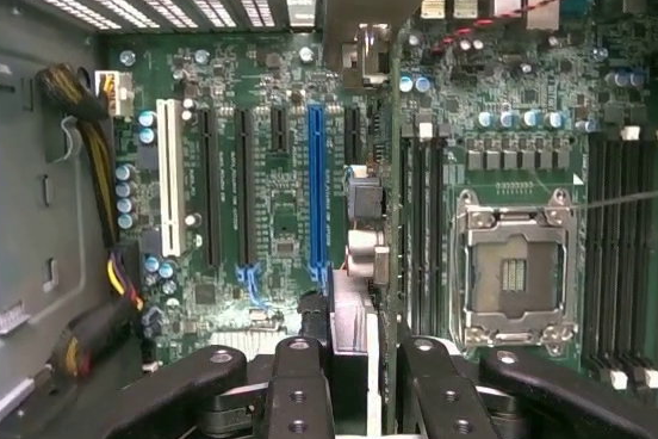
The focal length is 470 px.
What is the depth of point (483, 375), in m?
0.10
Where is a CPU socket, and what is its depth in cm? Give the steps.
Location: (514, 253)
Endpoints: (452, 271), (576, 271)
Size in the image = 576 − 452 = 124 px
True size ≈ 7.5 cm
Distance = focal length × true size / size in the image = 470 × 7.5 / 124 = 28.4 cm
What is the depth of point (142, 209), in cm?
26.7
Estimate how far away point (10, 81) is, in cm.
18.5
